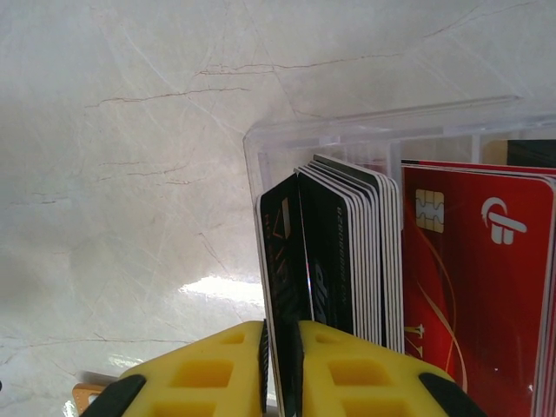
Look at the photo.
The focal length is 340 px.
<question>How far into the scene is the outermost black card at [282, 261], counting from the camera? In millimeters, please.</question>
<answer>approximately 88 mm</answer>
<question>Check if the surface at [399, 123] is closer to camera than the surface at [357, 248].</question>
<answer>no</answer>
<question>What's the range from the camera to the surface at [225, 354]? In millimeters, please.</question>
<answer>approximately 71 mm</answer>
